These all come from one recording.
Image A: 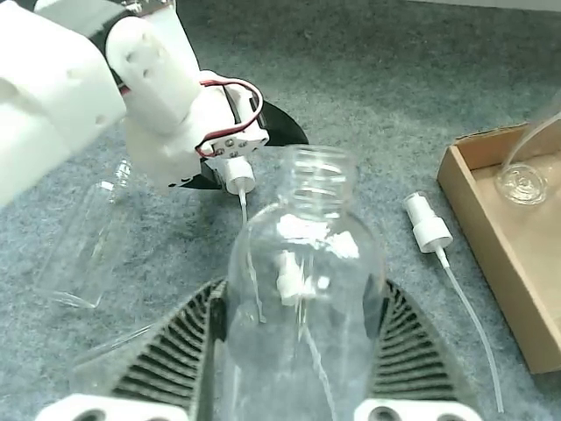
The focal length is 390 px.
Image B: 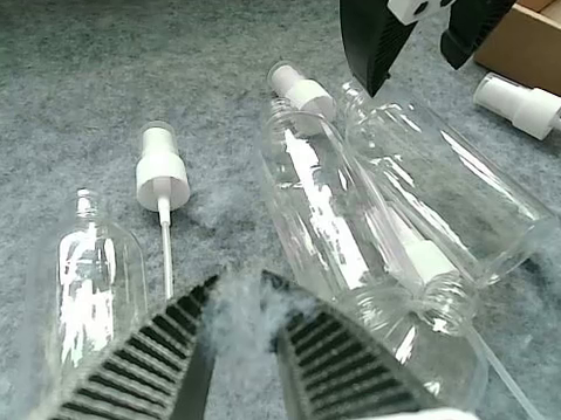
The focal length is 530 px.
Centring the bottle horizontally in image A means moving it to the right.
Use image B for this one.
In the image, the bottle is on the right.
